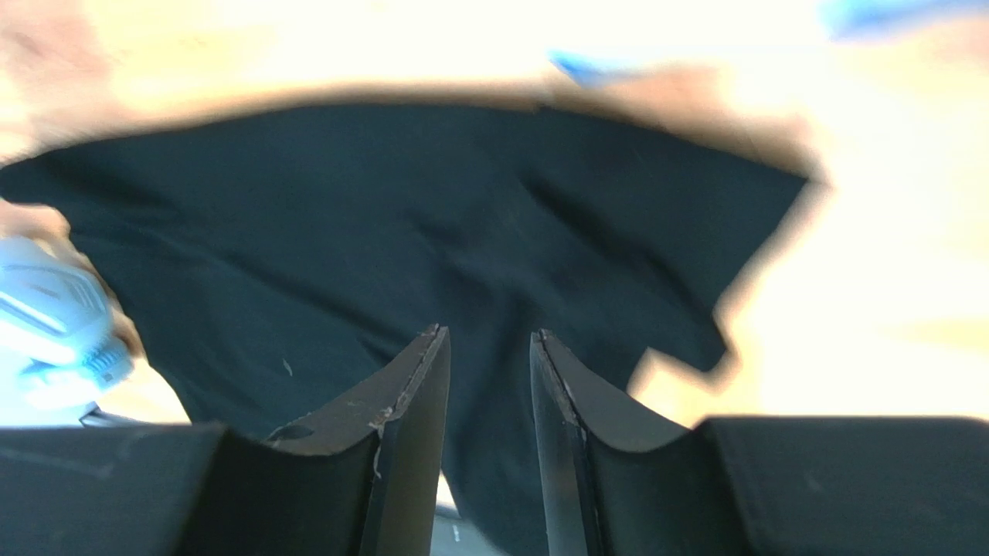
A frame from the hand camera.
I need the approach-axis distance from the fingertips to the black shirt at 406,220. Measure in centimeters. Roughly is fine.
Still 17 cm.
Looking at the gripper, is the black shirt at 406,220 off to its left or its right?
left
